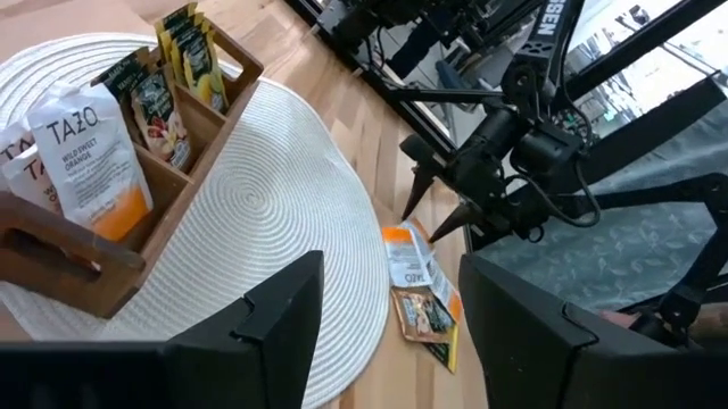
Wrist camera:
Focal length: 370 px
<question>how far left or right do the fingers have to go to be in line with the packet at (157, 117)
Measure in millimeters. Roughly is fine. Format: JSON Positive means right.</question>
<answer>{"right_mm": -152}</answer>
<question>Tell me whether the hand should shift up or down, as the wrist camera sees it, to point at the packet at (157, 117). Format: JSON</question>
<answer>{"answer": "up"}</answer>
<question>Suppose you drive the end effector forward by 370 mm. Would you still come up short of the packet at (157, 117)? Format: JSON</question>
<answer>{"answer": false}</answer>
